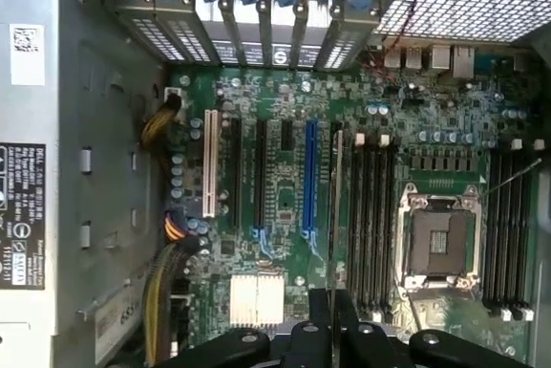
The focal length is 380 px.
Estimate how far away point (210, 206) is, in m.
0.299
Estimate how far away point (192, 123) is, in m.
0.302
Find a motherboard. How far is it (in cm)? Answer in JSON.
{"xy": [315, 180], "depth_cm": 31.9}
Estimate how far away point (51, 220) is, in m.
0.164
